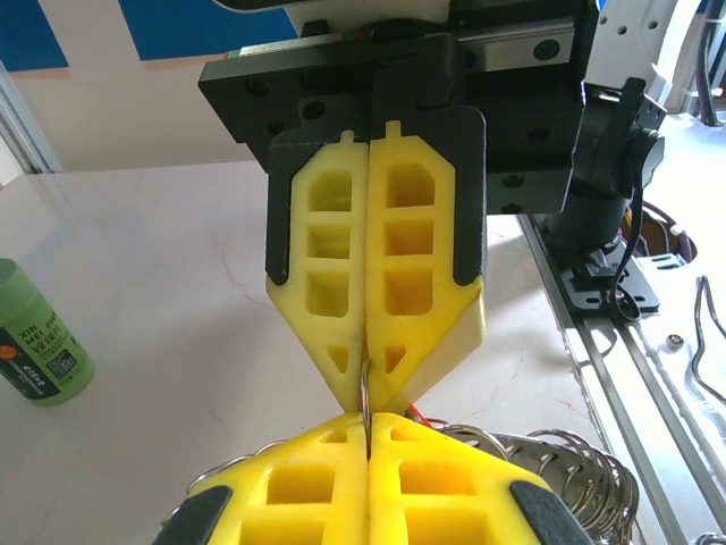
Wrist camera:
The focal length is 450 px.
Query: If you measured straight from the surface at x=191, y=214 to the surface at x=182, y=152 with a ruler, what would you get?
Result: ~9.7 inches
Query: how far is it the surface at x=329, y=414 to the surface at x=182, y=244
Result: ~11.1 inches
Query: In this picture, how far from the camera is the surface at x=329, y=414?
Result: ~12.2 inches
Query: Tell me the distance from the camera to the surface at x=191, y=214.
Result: ~21.3 inches
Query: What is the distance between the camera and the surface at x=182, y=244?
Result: ~19.3 inches
